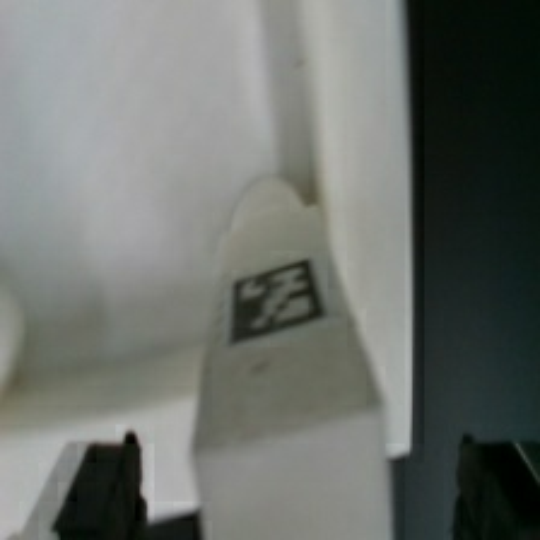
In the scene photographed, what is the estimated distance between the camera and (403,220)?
0.125 m

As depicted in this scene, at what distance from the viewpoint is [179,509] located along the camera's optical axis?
140 millimetres

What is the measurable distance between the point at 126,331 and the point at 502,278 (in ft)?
0.516

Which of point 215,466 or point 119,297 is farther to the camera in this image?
point 119,297

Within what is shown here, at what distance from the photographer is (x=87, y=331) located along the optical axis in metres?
0.153

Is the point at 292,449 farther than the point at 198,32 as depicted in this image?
No

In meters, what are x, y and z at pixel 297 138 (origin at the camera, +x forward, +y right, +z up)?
(0.143, 0.009, 0.027)

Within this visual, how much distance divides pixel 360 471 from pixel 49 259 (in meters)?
0.131

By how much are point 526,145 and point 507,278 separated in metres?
0.032

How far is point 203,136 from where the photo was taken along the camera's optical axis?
0.141 meters

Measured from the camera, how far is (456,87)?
5.74 inches

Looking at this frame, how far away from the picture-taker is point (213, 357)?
78 millimetres

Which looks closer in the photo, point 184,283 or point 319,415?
point 319,415

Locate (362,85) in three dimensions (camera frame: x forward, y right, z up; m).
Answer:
(0.116, 0.027, 0.031)

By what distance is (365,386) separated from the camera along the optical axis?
6.4 centimetres

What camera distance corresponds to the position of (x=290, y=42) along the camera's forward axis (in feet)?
0.447

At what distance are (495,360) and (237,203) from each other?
0.121m

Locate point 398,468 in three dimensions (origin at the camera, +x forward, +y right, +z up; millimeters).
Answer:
(177, 58, -53)

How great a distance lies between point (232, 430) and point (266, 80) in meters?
0.092

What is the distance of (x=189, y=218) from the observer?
147 mm

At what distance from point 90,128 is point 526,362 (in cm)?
19.0
